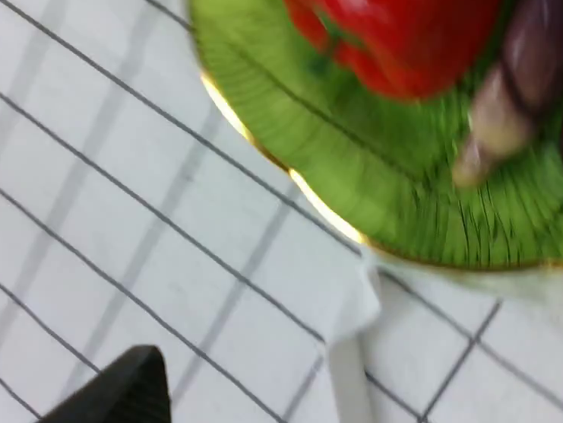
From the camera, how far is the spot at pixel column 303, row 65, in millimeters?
Depth: 282 millimeters.
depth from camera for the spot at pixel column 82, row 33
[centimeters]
The spot at pixel column 82, row 33 sits about 32.6 centimeters away.
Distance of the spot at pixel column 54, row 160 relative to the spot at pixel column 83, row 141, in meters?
Roughly 0.019 meters.
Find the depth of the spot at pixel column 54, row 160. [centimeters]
Maybe 33.8 centimeters.
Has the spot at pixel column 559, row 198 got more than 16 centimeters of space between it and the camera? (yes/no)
yes
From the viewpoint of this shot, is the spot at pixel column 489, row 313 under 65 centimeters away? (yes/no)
yes
